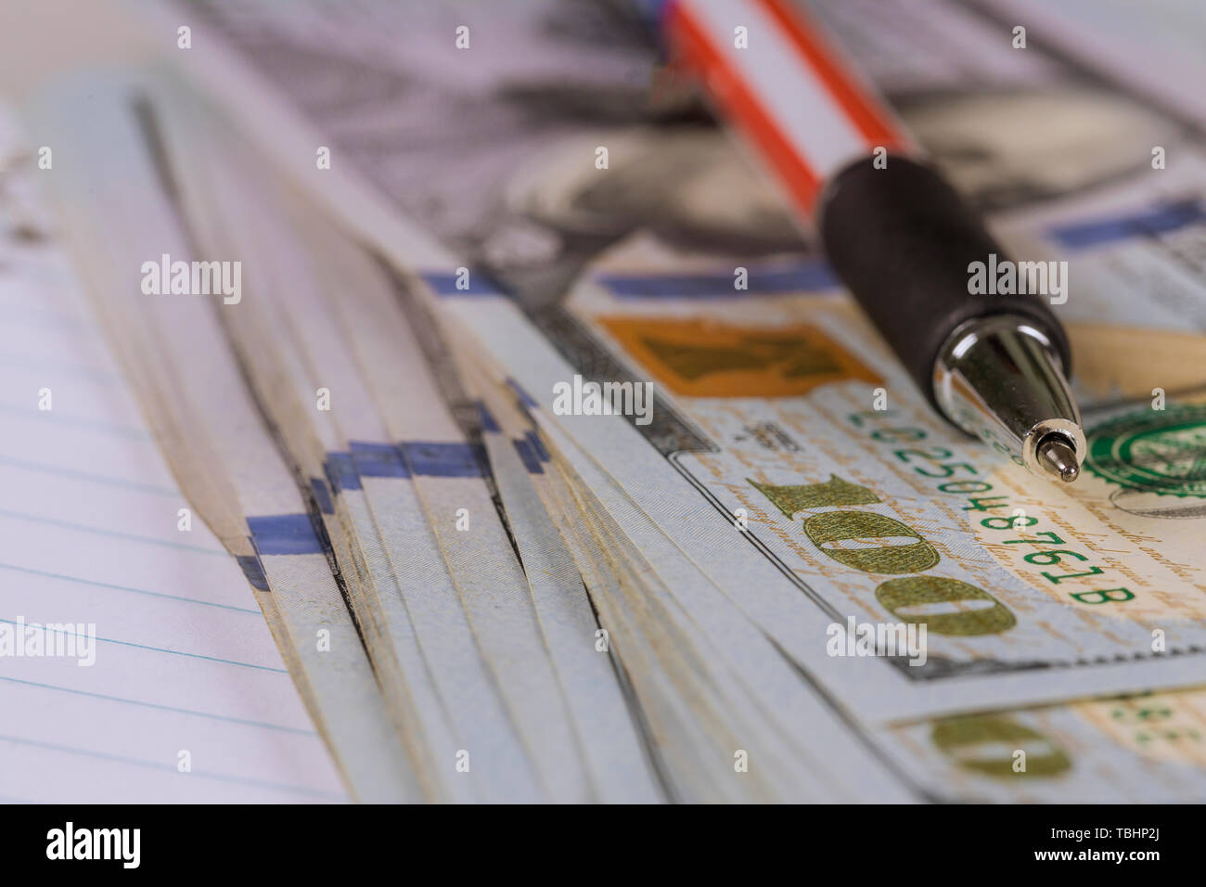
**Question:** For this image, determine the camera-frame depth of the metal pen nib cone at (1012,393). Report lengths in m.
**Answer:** Depth: 0.121 meters.

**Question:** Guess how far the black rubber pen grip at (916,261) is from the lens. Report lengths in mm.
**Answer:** Roughly 131 millimeters from the viewpoint.

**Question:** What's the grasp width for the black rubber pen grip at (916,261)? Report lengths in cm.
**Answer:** The black rubber pen grip at (916,261): about 1.1 centimeters.

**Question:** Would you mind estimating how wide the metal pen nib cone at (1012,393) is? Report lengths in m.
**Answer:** Somewhere near 0.008 meters.

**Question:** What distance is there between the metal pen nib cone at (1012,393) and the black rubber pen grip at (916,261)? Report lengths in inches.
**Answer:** approx 0.6 inches

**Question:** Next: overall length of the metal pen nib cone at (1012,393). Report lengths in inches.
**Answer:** 0.5 inches end to end.

